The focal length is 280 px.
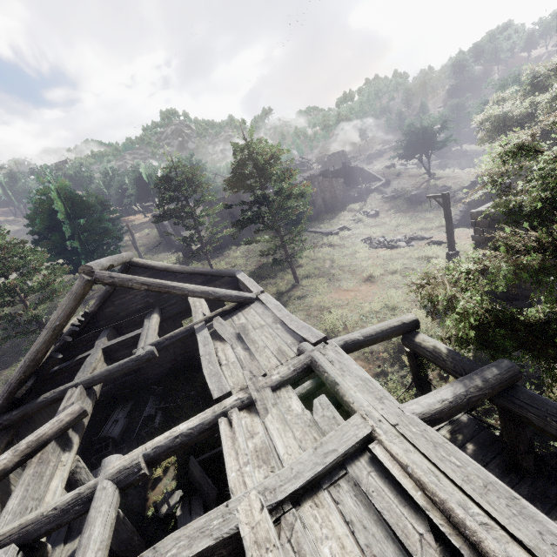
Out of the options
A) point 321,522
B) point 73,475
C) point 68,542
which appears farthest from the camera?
point 68,542

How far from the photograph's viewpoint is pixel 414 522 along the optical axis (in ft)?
10.2

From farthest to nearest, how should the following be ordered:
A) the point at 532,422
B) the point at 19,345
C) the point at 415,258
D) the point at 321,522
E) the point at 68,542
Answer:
the point at 19,345, the point at 415,258, the point at 68,542, the point at 532,422, the point at 321,522

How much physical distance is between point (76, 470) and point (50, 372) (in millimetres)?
5034

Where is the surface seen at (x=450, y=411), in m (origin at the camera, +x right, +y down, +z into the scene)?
(2.65, 2.05, 4.30)

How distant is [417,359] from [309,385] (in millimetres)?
3300

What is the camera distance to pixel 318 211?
42.2m

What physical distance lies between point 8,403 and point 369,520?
403 inches

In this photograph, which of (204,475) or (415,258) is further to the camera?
(415,258)

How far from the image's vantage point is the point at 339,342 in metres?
6.25

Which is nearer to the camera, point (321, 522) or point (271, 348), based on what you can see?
point (321, 522)

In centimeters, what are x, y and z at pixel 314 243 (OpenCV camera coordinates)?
(395, -385, 3044)

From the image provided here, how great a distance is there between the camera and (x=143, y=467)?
4934 millimetres

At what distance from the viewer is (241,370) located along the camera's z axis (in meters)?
6.68

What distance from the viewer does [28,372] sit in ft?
26.7

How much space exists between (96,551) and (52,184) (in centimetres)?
2689

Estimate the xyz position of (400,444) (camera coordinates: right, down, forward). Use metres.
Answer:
(1.66, 2.25, 3.78)

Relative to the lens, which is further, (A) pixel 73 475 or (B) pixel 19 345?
(B) pixel 19 345

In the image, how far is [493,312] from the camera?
6801mm

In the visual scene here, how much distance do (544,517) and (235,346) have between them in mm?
6340

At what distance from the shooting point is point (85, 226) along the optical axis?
965 inches

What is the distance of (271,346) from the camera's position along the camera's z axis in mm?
7145

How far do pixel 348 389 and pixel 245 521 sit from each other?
242cm
